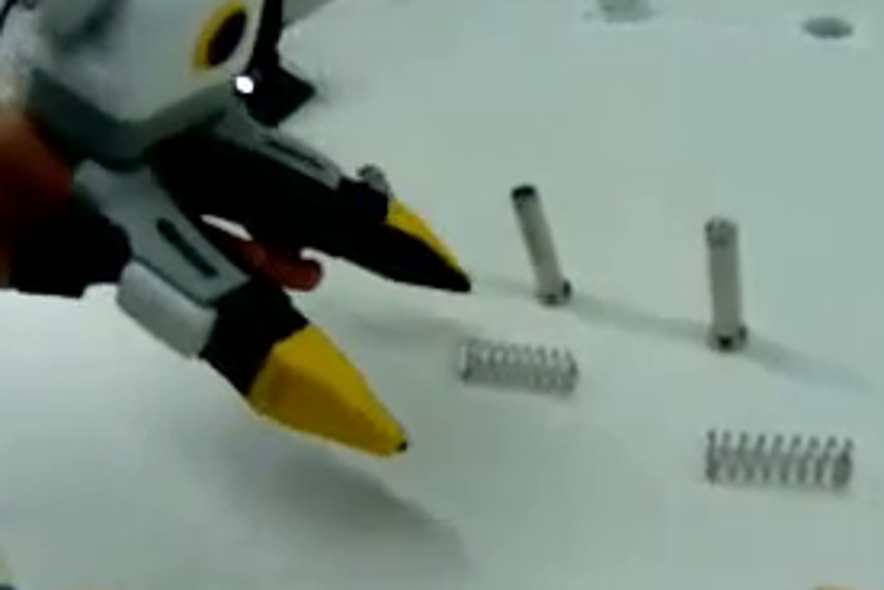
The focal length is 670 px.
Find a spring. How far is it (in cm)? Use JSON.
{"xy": [546, 370], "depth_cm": 26.8}
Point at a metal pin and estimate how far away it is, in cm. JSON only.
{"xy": [555, 290], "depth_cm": 29.8}
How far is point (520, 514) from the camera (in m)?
0.228
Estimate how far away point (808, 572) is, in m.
0.177
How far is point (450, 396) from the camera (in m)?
0.281
